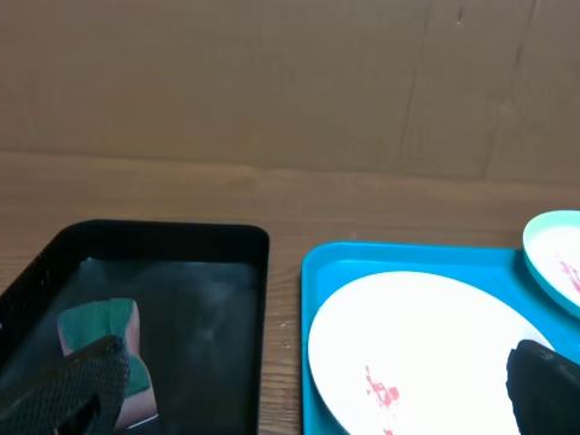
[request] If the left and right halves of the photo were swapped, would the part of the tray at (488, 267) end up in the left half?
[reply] yes
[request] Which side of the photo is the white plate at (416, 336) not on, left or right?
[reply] left
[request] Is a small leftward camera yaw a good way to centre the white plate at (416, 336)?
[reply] no
